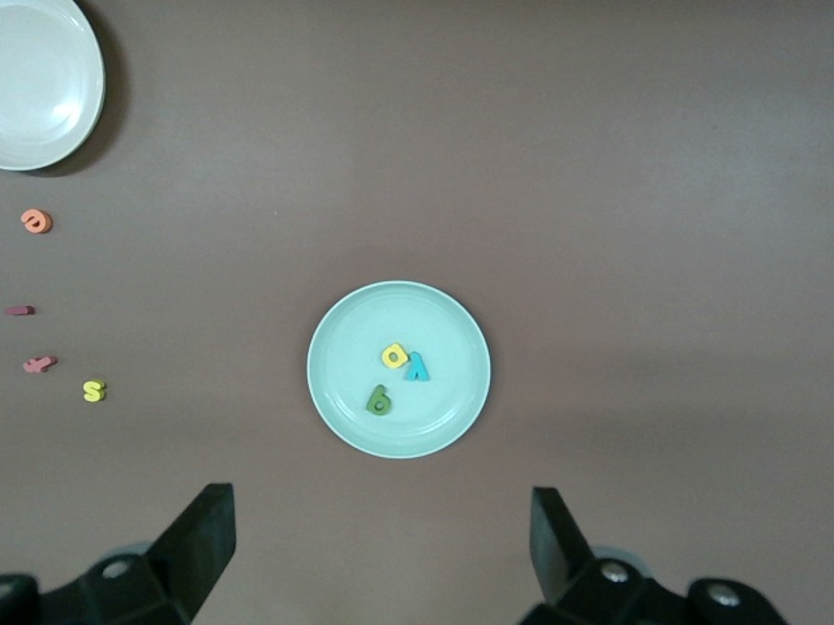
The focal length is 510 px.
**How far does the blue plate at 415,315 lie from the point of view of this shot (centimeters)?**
Estimated at 55.3 centimeters.

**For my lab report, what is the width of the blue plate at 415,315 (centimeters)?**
19.7 centimeters wide.

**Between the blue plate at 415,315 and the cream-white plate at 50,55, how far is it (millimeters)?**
Close to 466 millimeters.

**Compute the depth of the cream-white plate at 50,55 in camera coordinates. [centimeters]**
Around 51.9 centimeters.

